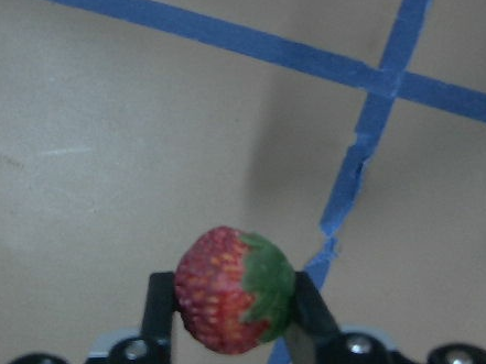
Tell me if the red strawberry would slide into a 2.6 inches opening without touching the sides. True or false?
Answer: True.
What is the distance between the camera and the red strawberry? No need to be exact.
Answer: 5 inches.
